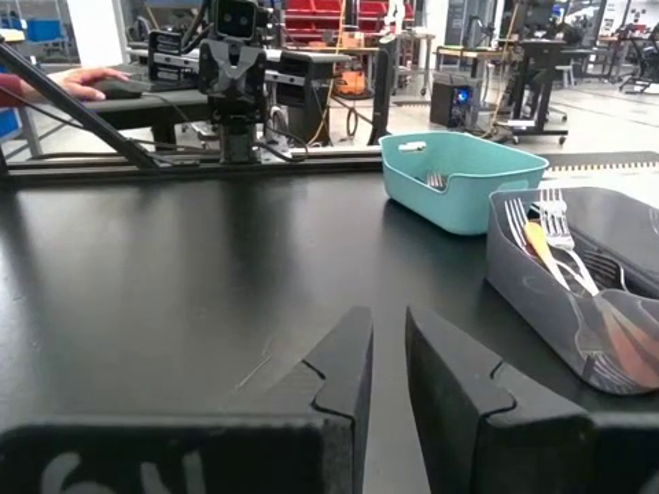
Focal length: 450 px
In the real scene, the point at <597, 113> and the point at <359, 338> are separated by 610 cm, point to point.
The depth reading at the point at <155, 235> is 52 cm.
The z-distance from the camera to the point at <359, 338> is 9 cm.
